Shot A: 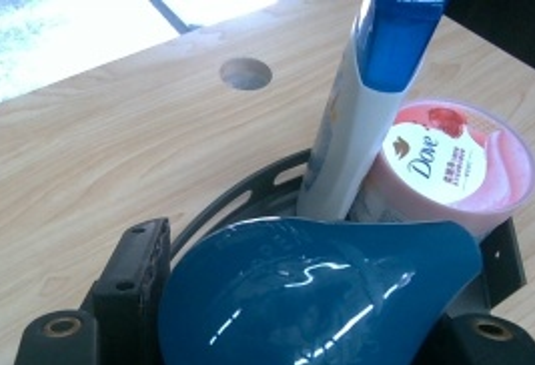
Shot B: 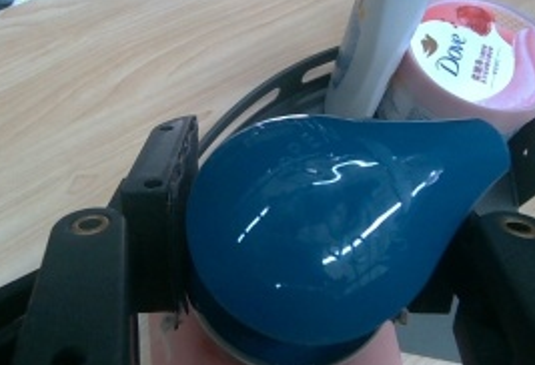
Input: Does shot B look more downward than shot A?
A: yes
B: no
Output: A
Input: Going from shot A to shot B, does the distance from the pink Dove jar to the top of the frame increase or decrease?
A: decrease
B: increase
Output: A
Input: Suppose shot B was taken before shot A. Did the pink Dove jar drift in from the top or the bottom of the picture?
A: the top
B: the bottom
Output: A
